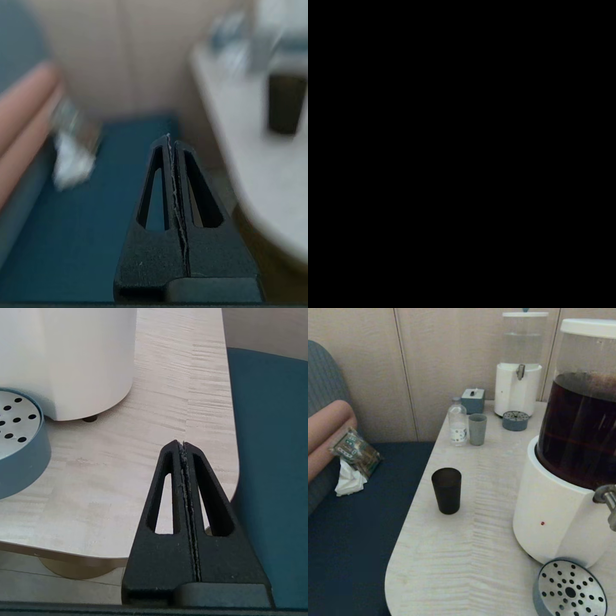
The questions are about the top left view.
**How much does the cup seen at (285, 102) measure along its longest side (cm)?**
11.0 centimetres

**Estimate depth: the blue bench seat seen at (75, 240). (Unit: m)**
0.794 metres

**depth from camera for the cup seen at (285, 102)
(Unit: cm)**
47.7 centimetres

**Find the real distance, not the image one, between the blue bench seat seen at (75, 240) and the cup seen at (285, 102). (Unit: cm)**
63.6 centimetres

